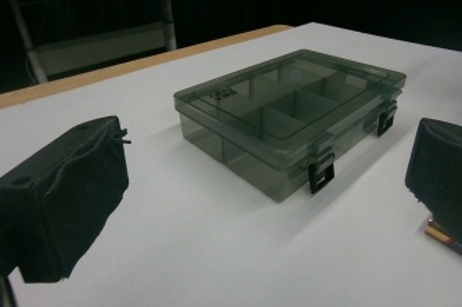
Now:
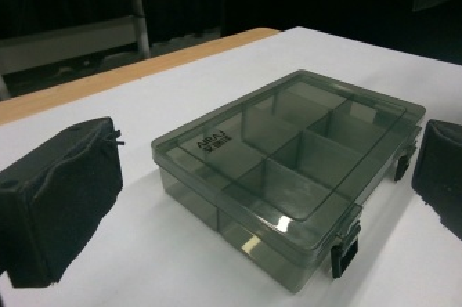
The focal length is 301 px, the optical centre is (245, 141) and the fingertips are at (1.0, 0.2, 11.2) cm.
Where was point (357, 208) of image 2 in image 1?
[328, 135]
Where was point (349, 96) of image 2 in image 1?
[342, 69]
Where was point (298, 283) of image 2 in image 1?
[281, 191]
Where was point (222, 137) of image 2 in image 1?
[228, 91]
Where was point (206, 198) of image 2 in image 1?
[213, 130]
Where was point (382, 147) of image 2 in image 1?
[358, 100]
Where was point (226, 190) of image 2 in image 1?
[230, 122]
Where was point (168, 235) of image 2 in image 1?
[183, 166]
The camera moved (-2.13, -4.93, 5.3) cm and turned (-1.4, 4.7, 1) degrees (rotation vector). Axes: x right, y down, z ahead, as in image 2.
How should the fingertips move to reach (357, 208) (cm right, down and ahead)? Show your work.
Same point in image 1: (328, 135)
Lens distortion: small
With the camera's turn undone = (328, 135) rotated by (1.4, -4.7, -1) degrees = (302, 127)
Parallax in y = 127 - 208 = -81 px
Pixels from centre = 127 - 141 = -14 px
Depth = (focal length * move down - pixels from centre * move ahead) / parallax = (301 * (-4.93) - (-14) * 5.3) / (-81) = (-1483.93 - (-74.2)) / (-81) = -1409.73 / (-81) = 17.4 cm
Right of the camera = (x - centre x) * depth / focal length = (357 - 245) * 17.4 / 301 = 6.5 cm
Down from the camera = (y - centre y) * depth / focal length = (208 - 141) * 17.4 / 301 = 3.9 cm
Offset = (right, down, depth) - fingertips = (6.5, 3.9, 17.4) - (1.0, 0.2, 11.2) = (5.5, 3.7, 6.2) cm
If I closed now, would that point be between the fingertips? no
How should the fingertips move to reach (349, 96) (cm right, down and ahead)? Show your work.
Same point in image 1: (342, 69)
Lens distortion: small
With the camera's turn undone = (342, 69) rotated by (1.4, -4.7, -1) degrees = (315, 61)
Parallax in y = 61 - 96 = -35 px
Pixels from centre = 61 - 141 = -80 px
Depth = (focal length * move down - pixels from centre * move ahead) / parallax = (301 * (-4.93) - (-80) * 5.3) / (-35) = (-1483.93 - (-424)) / (-35) = -1059.93 / (-35) = 30.3 cm
Right of the camera = (x - centre x) * depth / focal length = (349 - 245) * 30.3 / 301 = 10.5 cm
Down from the camera = (y - centre y) * depth / focal length = (96 - 141) * 30.3 / 301 = -4.5 cm
Offset = (right, down, depth) - fingertips = (10.5, -4.5, 30.3) - (1.0, 0.2, 11.2) = (9.5, -4.7, 19.1) cm
If I closed now, would that point be between the fingertips? no
